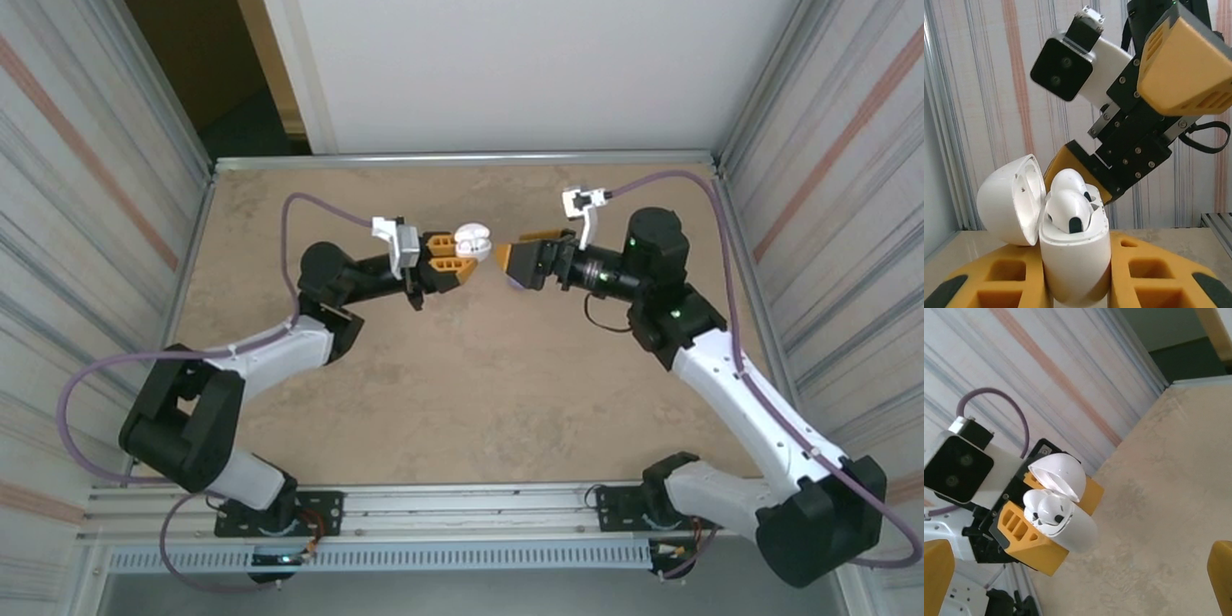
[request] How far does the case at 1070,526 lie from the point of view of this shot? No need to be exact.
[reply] approx. 12 cm
